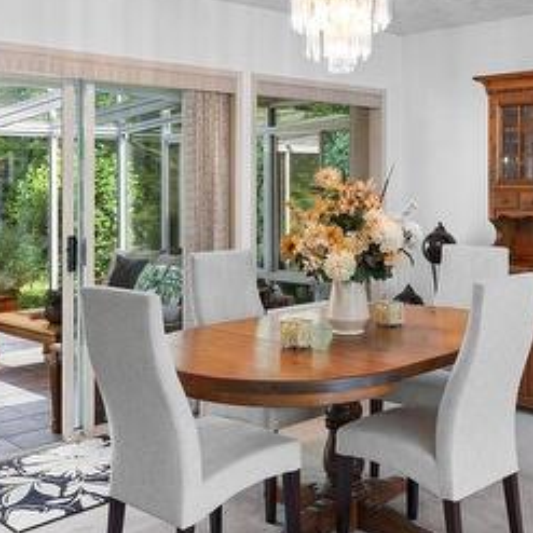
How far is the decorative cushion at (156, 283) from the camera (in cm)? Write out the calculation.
Edges: (135, 284), (183, 284)
Physical size ≈ 30.0 cm
Apparent size = 183 - 135 = 48 px
Focal length ≈ 790 px
Depth = focal length · physical size / apparent size = 790 · 30.0 / 48 = 493.8 cm
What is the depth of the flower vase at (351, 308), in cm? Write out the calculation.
Edges: (348, 281), (348, 335)
Physical size ≈ 23.1 cm
Apparent size = 335 - 281 = 54 px
Depth = focal length · physical size / apparent size = 790 · 23.1 / 54 = 337.9 cm
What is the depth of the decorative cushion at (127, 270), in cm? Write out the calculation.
Edges: (134, 251), (122, 288)
Physical size ≈ 23.1 cm
Apparent size = √((134 - 122)² + (288 - 251)²) = 39 px
Depth = focal length · physical size / apparent size = 790 · 23.1 / 39 = 467.9 cm
